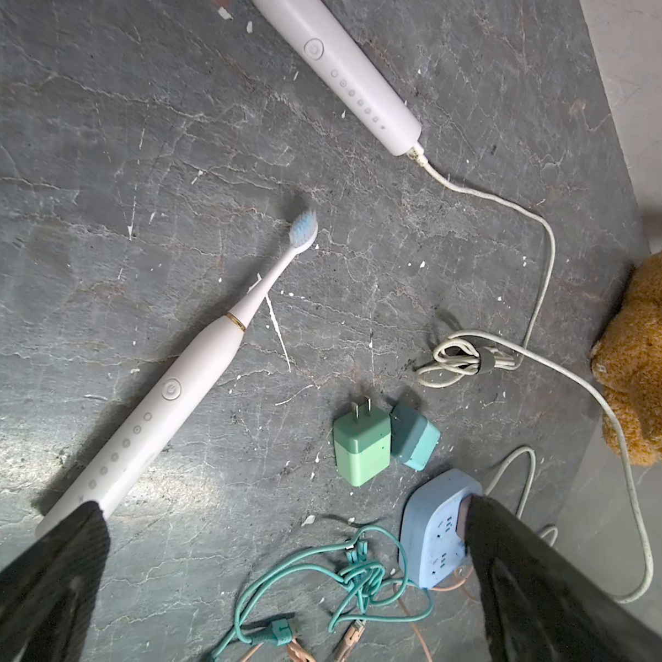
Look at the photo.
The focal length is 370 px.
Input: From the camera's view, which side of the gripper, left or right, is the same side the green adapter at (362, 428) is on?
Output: right
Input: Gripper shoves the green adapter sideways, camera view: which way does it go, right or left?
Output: right
